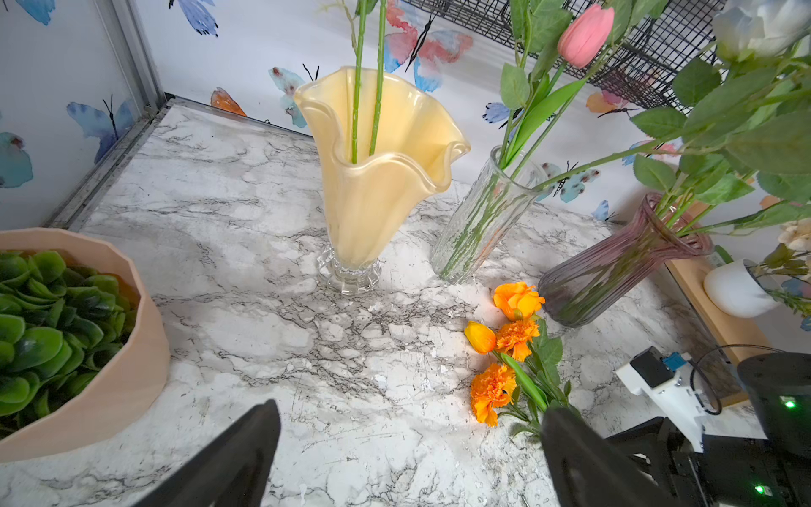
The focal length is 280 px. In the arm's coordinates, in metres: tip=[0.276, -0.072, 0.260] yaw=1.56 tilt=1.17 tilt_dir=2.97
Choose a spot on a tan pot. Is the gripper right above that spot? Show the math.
Tan pot: at (122, 391)
Spot straight below the gripper: (324, 472)
Error right in the picture ≈ -0.156 m
Error up in the picture ≈ 0.037 m
Picture right, in the arm's axes = (cos(yaw), sin(yaw)) = (cos(1.56), sin(1.56)) = (0.011, 1.000)
Picture up, in the arm's axes = (-sin(yaw), cos(yaw)) = (-1.000, 0.011)
Move = error right × picture right + error up × picture up = -0.156 × (0.011, 1.000) + 0.037 × (-1.000, 0.011) = (-0.039, -0.156) m
Goal = tip + move = (0.276, -0.072) + (-0.039, -0.156) = (0.237, -0.228) m
Distance to move = √((-0.039)² + (-0.156)²) = 0.161 m
Lined up (within 0.02 m)? 0.161 ≥ 0.02, so no
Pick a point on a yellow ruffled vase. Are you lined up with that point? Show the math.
Yellow ruffled vase: at (376, 189)
Spot straight below the gripper: (324, 472)
Error right in the picture ≈ -0.011 m (as if seen from straight overhead; perspective puts the point's pixel right of the landing spot)
Error up in the picture ≈ 0.160 m
Picture right, in the arm's axes = (cos(yaw), sin(yaw)) = (cos(1.56), sin(1.56)) = (0.011, 1.000)
Picture up, in the arm's axes = (-sin(yaw), cos(yaw)) = (-1.000, 0.011)
Move = error right × picture right + error up × picture up = -0.011 × (0.011, 1.000) + 0.160 × (-1.000, 0.011) = (-0.160, -0.009) m
Goal = tip + move = (0.276, -0.072) + (-0.160, -0.009) = (0.116, -0.081) m
Distance to move = √((-0.160)² + (-0.009)²) = 0.160 m
Lined up (within 0.02 m)? 0.160 ≥ 0.02, so no
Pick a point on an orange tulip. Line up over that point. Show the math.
Orange tulip: at (516, 300)
Spot straight below the gripper: (324, 472)
Error right in the picture ≈ 0.242 m
Error up in the picture ≈ 0.199 m
Picture right, in the arm's axes = (cos(yaw), sin(yaw)) = (cos(1.56), sin(1.56)) = (0.011, 1.000)
Picture up, in the arm's axes = (-sin(yaw), cos(yaw)) = (-1.000, 0.011)
Move = error right × picture right + error up × picture up = 0.242 × (0.011, 1.000) + 0.199 × (-1.000, 0.011) = (-0.196, 0.244) m
Goal = tip + move = (0.276, -0.072) + (-0.196, 0.244) = (0.080, 0.172) m
Distance to move = √((-0.196)² + 0.244²) = 0.313 m
Lined up before moving (within 0.02 m)? 0.313 ≥ 0.02, so no
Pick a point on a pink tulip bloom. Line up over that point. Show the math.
Pink tulip bloom: at (584, 37)
Spot straight below the gripper: (324, 472)
Error right in the picture ≈ 0.144 m
Error up in the picture ≈ 0.287 m
Picture right, in the arm's axes = (cos(yaw), sin(yaw)) = (cos(1.56), sin(1.56)) = (0.011, 1.000)
Picture up, in the arm's axes = (-sin(yaw), cos(yaw)) = (-1.000, 0.011)
Move = error right × picture right + error up × picture up = 0.144 × (0.011, 1.000) + 0.287 × (-1.000, 0.011) = (-0.285, 0.147) m
Goal = tip + move = (0.276, -0.072) + (-0.285, 0.147) = (-0.009, 0.075) m
Distance to move = √((-0.285)² + 0.147²) = 0.321 m
Lined up before moving (within 0.02 m)? 0.321 ≥ 0.02, so no
